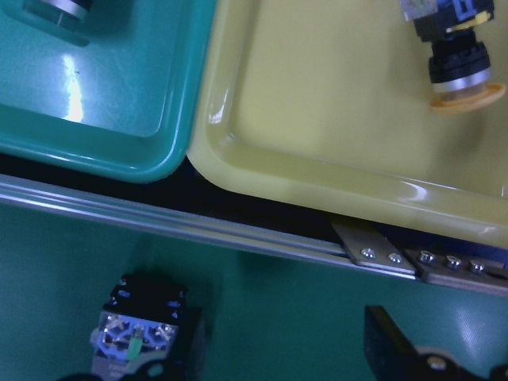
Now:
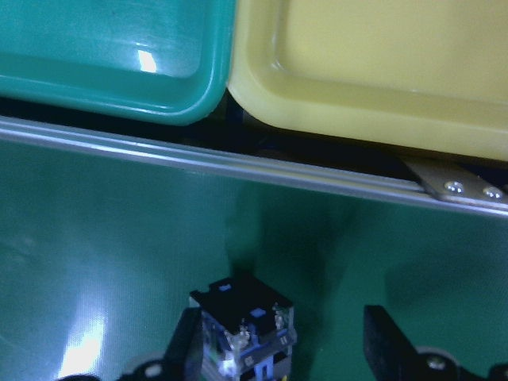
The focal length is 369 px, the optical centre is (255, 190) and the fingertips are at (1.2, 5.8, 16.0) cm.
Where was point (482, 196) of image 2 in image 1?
[388, 261]
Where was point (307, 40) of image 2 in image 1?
[256, 114]
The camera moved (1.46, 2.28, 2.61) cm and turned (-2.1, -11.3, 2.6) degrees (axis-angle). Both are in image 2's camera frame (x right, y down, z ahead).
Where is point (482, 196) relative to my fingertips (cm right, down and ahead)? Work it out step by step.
In image 1: (388, 261)
Lens distortion: small
With the camera's turn undone = (388, 261) rotated by (2.1, 11.3, -2.6) degrees = (480, 245)
Disparity in y = 245 - 196 = 49 px
Pixels from centre = 245 - 190 = 55 px
Depth = (focal length * move down - pixels from centre * move ahead) / disparity = (369 * 2.28 - 55 * 2.61) / 49 = (841.32 - 143.55) / 49 = 697.77 / 49 = 14.2 cm
Right of the camera = (x - centre x) * depth / focal length = (482 - 255) * 14.2 / 369 = 8.7 cm
Down from the camera = (y - centre y) * depth / focal length = (196 - 190) * 14.2 / 369 = 0.2 cm
Offset = (right, down, depth) - fingertips = (8.7, 0.2, 14.2) - (1.2, 5.8, 16.0) = (7.5, -5.6, -1.8) cm
Would the fingertips close on that exact spot? no
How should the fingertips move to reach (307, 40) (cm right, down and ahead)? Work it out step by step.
In image 1: (256, 114)
Lens distortion: small
With the camera's turn undone = (256, 114) rotated by (2.1, 11.3, -2.6) degrees = (326, 96)
Disparity in y = 96 - 40 = 56 px
Pixels from centre = 96 - 190 = -94 px
Depth = (focal length * move down - pixels from centre * move ahead) / disparity = (369 * 2.28 - (-94) * 2.61) / 56 = (841.32 - (-245.34)) / 56 = 1086.66 / 56 = 19.4 cm
Right of the camera = (x - centre x) * depth / focal length = (307 - 255) * 19.4 / 369 = 2.7 cm
Down from the camera = (y - centre y) * depth / focal length = (40 - 190) * 19.4 / 369 = -7.9 cm
Offset = (right, down, depth) - fingertips = (2.7, -7.9, 19.4) - (1.2, 5.8, 16.0) = (1.5, -13.7, 3.4) cm
Would the fingertips close on that exact spot? no
